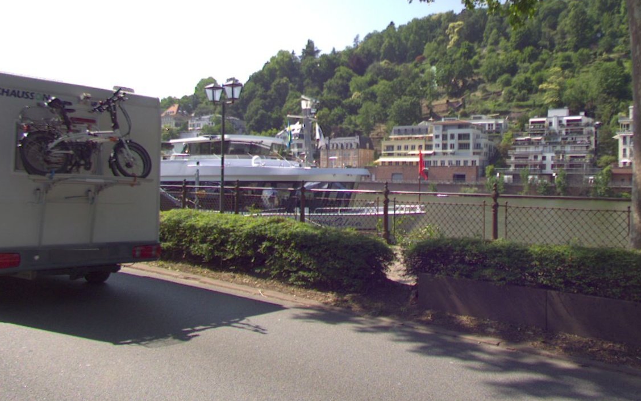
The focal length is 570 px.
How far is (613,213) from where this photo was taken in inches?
344

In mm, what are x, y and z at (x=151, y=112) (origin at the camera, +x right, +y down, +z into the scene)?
(-2054, -1046, 6942)

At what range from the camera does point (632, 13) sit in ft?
21.2

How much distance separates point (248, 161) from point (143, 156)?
28419 millimetres

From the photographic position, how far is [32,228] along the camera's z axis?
5.94 metres

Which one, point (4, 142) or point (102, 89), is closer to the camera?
point (4, 142)

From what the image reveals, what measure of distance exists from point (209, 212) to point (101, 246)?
3579 millimetres

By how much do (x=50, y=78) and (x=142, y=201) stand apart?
1660mm

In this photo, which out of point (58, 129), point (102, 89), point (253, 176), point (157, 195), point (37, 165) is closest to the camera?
point (58, 129)

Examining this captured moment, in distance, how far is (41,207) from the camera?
603 centimetres

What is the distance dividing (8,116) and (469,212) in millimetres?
7690

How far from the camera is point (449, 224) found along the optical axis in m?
11.0

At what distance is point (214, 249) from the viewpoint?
358 inches

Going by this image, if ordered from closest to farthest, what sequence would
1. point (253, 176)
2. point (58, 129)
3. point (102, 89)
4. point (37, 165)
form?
1. point (58, 129)
2. point (37, 165)
3. point (102, 89)
4. point (253, 176)

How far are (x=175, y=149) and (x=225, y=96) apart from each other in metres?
7.85

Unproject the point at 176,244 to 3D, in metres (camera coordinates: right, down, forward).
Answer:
(-1.79, 0.52, 7.21)

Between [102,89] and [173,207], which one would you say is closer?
[102,89]

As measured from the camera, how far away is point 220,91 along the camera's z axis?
1506cm

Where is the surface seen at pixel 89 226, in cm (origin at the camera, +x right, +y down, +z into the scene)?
(-253, 27, 638)

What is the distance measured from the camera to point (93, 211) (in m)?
6.45

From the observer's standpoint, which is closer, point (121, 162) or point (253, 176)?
point (121, 162)

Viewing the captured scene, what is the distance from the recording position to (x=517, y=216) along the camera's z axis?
9.93 meters

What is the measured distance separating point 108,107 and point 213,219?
3214 mm
